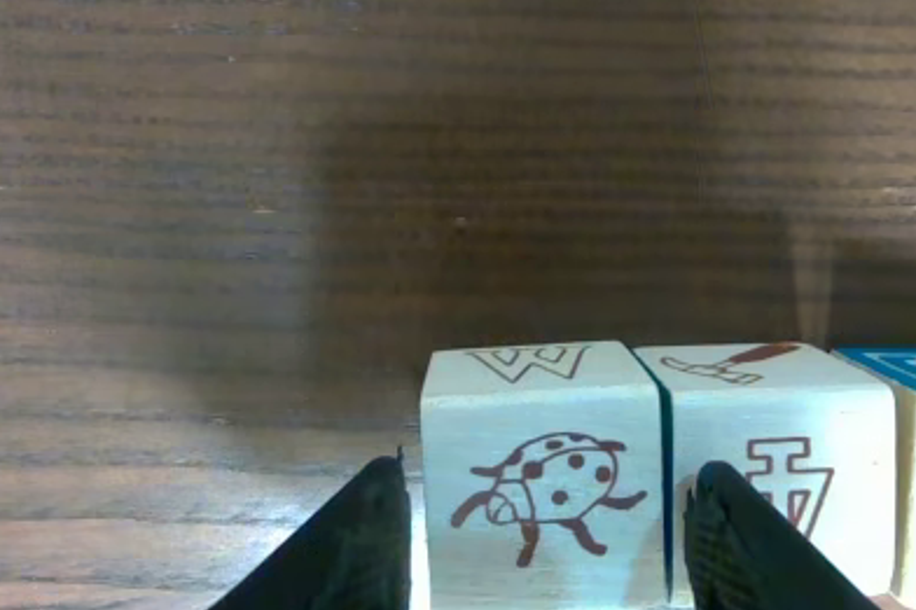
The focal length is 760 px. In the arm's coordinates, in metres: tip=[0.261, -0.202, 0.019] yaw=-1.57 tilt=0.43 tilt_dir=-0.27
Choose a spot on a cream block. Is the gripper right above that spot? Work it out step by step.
Cream block: pixel (536, 410)
Where the gripper would land: (542, 501)
Offset right in the picture: about -0.001 m
Offset up in the picture: about 0.012 m
Picture right, in the arm's axes = (cos(yaw), sin(yaw)) = (cos(-1.57), sin(-1.57)) = (0.001, -1.000)
Picture up, in the arm's axes = (-sin(yaw), cos(yaw)) = (1.000, 0.001)
Move = offset right * picture right + offset up * picture up = -0.001 * (0.001, -1.000) + 0.012 * (1.000, 0.001) = (0.012, 0.001) m
Goal = tip + move = (0.261, -0.202) + (0.012, 0.001) = (0.273, -0.201) m
Length of the move = sqrt(0.012^2 + 0.001^2) = 0.012 m
Lined up (within 0.02 m)? 0.012 < 0.02, so yes
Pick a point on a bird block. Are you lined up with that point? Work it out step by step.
Bird block: pixel (781, 414)
Where the gripper would land: (542, 501)
Offset right in the picture: about 0.031 m
Offset up in the picture: about 0.011 m
Picture right, in the arm's axes = (cos(yaw), sin(yaw)) = (cos(-1.57), sin(-1.57)) = (0.001, -1.000)
Picture up, in the arm's axes = (-sin(yaw), cos(yaw)) = (1.000, 0.001)
Move = offset right * picture right + offset up * picture up = 0.031 * (0.001, -1.000) + 0.011 * (1.000, 0.001) = (0.011, -0.031) m
Goal = tip + move = (0.261, -0.202) + (0.011, -0.031) = (0.272, -0.233) m
Length of the move = sqrt(0.011^2 + (-0.031)^2) = 0.033 m
Lined up (within 0.02 m)? 0.033 >= 0.02, so no
